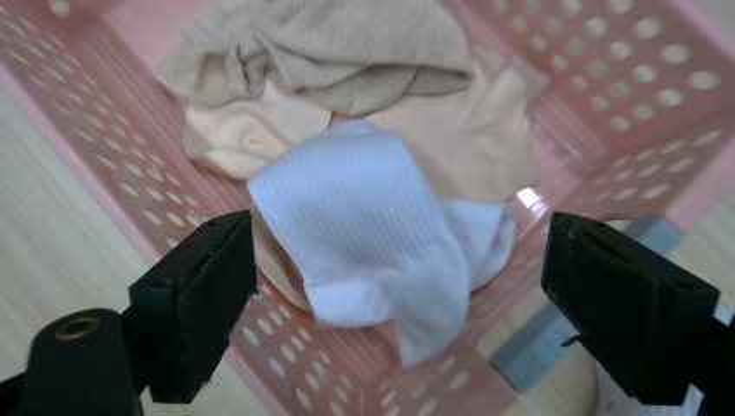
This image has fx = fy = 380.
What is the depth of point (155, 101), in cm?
22.0
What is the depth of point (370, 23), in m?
0.196
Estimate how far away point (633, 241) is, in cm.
7.6
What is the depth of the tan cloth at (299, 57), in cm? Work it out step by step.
Physical size ≈ 16.5 cm
Edge pixels: (169, 57), (468, 57)
Apparent size = 468 - 169 = 299 px
Distance = focal length * physical size / apparent size = 380 * 16.5 / 299 = 21.0 cm
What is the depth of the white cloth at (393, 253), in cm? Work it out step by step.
Physical size ≈ 10.4 cm
Edge pixels: (262, 170), (467, 300)
Apparent size = sqrt((467 - 262)^2 + (300 - 170)^2) = 243 px
Distance = focal length * physical size / apparent size = 380 * 10.4 / 243 = 16.3 cm
